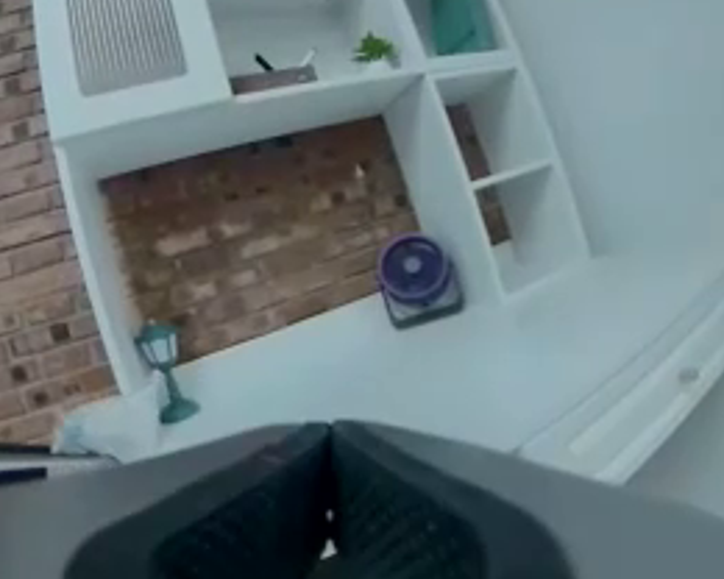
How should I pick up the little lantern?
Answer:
Grip its thin post gently
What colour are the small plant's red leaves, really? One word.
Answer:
Green
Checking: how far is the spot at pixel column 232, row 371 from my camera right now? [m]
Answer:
0.845
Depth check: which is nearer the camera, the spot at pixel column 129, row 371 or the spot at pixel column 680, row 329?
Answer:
spot at pixel column 680, row 329
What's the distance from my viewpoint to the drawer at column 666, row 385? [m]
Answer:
0.514
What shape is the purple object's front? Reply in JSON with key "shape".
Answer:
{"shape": "round"}
